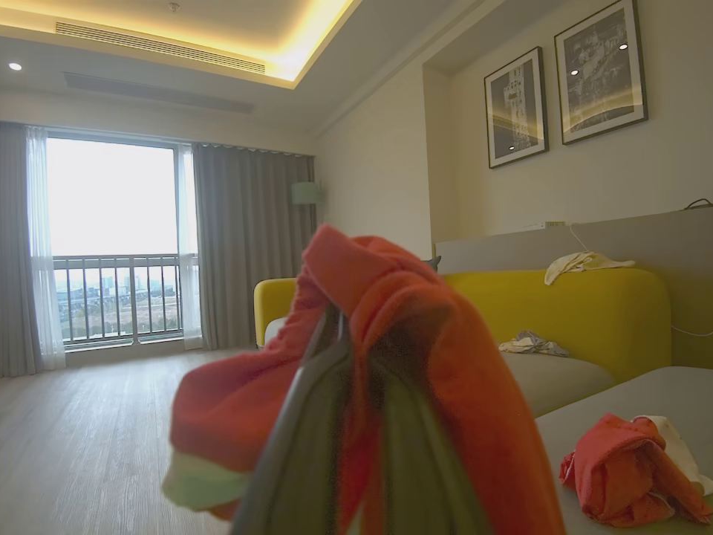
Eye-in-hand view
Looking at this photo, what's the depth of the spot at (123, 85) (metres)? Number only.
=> 2.76
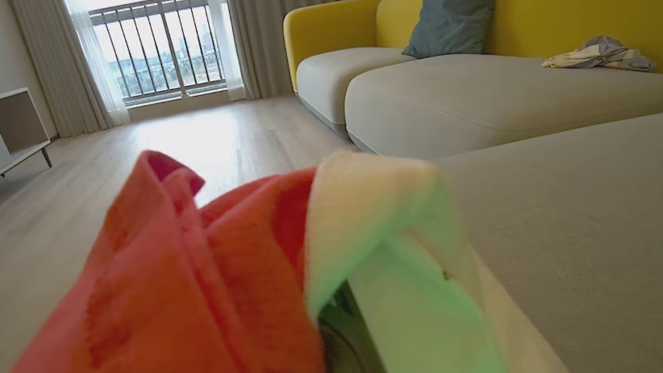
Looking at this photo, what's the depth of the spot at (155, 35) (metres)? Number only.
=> 3.21
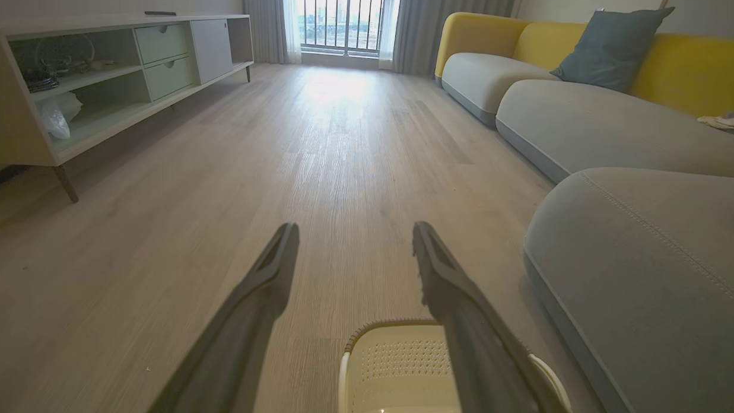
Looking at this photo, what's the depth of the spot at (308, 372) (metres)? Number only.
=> 0.55
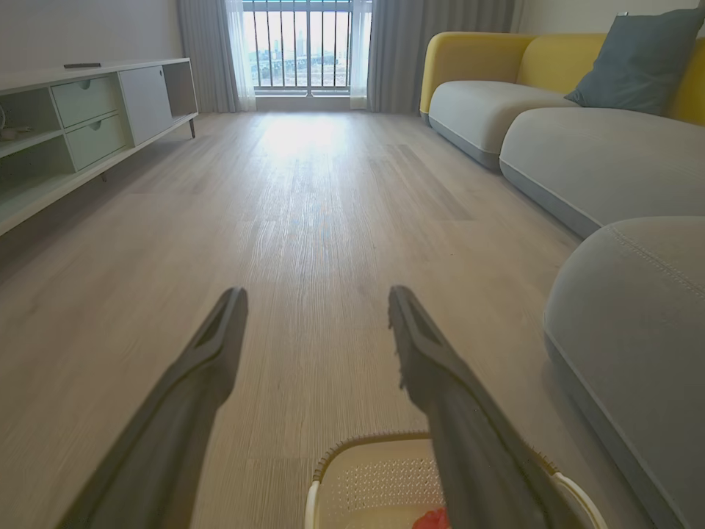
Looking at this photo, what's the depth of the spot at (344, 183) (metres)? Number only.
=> 1.68
